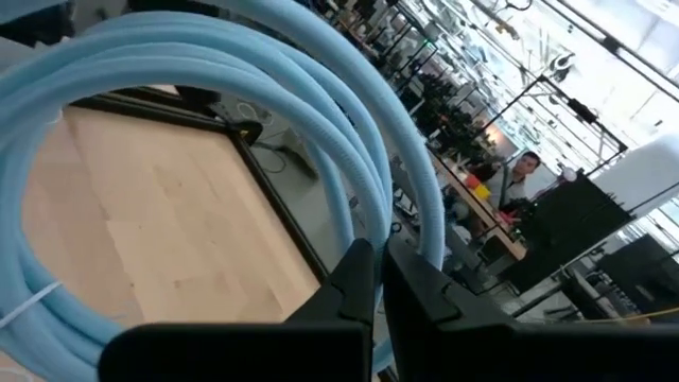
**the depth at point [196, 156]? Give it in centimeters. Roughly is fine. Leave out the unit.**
61

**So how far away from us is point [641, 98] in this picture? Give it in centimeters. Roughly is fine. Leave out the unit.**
342

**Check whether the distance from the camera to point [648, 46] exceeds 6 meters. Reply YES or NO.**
NO

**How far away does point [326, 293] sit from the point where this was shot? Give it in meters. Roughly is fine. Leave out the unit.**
0.07

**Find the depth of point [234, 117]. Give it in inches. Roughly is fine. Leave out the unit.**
29

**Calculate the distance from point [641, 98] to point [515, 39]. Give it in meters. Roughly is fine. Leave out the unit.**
1.53

